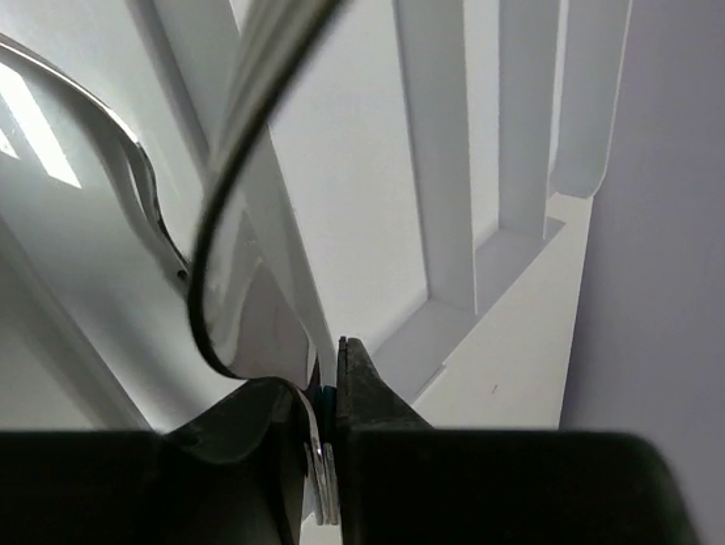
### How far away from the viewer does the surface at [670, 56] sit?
around 15.4 inches

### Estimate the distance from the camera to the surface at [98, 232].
around 5.9 inches

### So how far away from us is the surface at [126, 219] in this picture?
around 6.1 inches

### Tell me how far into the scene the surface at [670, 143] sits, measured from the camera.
around 16.8 inches

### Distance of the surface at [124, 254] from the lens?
around 6.2 inches

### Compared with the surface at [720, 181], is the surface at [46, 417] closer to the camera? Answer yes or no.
yes

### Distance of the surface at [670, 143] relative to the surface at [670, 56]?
around 2.7 inches

